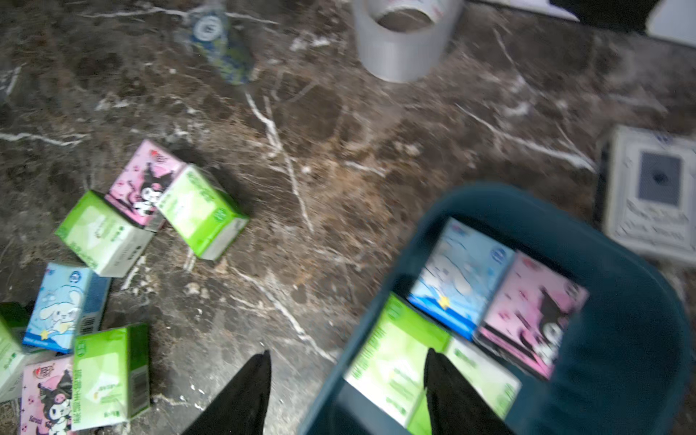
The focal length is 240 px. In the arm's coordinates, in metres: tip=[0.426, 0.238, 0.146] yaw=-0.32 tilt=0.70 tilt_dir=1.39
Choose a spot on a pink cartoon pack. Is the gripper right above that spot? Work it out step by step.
Pink cartoon pack: at (153, 168)
Spot straight below the gripper: (362, 317)
Error right in the picture ≈ -0.203 m
Error up in the picture ≈ 0.131 m
Picture right, in the arm's axes = (cos(yaw), sin(yaw)) = (cos(-0.32), sin(-0.32)) = (0.949, -0.315)
Picture up, in the arm's axes = (-sin(yaw), cos(yaw)) = (0.315, 0.949)
Move = error right * picture right + error up * picture up = -0.203 * (0.949, -0.315) + 0.131 * (0.315, 0.949) = (-0.151, 0.188) m
New position = tip + move = (0.426, 0.238) + (-0.151, 0.188) = (0.275, 0.426) m
Distance to move = sqrt((-0.151)^2 + 0.188^2) = 0.241 m
Lined up (within 0.02 m)? 0.241 >= 0.02, so no
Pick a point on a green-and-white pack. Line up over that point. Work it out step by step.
Green-and-white pack: at (110, 364)
Spot straight below the gripper: (362, 317)
Error right in the picture ≈ -0.220 m
Error up in the picture ≈ -0.038 m
Picture right, in the arm's axes = (cos(yaw), sin(yaw)) = (cos(-0.32), sin(-0.32)) = (0.949, -0.315)
Picture up, in the arm's axes = (-sin(yaw), cos(yaw)) = (0.315, 0.949)
Move = error right * picture right + error up * picture up = -0.220 * (0.949, -0.315) + (-0.038) * (0.315, 0.949) = (-0.221, 0.033) m
New position = tip + move = (0.426, 0.238) + (-0.221, 0.033) = (0.205, 0.271) m
Distance to move = sqrt((-0.221)^2 + 0.033^2) = 0.223 m
Lined up already (within 0.02 m)? 0.223 >= 0.02, so no
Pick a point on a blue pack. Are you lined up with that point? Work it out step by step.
Blue pack: at (71, 299)
Spot straight below the gripper: (362, 317)
Error right in the picture ≈ -0.273 m
Error up in the picture ≈ 0.013 m
Picture right, in the arm's axes = (cos(yaw), sin(yaw)) = (cos(-0.32), sin(-0.32)) = (0.949, -0.315)
Picture up, in the arm's axes = (-sin(yaw), cos(yaw)) = (0.315, 0.949)
Move = error right * picture right + error up * picture up = -0.273 * (0.949, -0.315) + 0.013 * (0.315, 0.949) = (-0.255, 0.098) m
New position = tip + move = (0.426, 0.238) + (-0.255, 0.098) = (0.171, 0.336) m
Distance to move = sqrt((-0.255)^2 + 0.098^2) = 0.273 m
Lined up (within 0.02 m)? 0.273 >= 0.02, so no
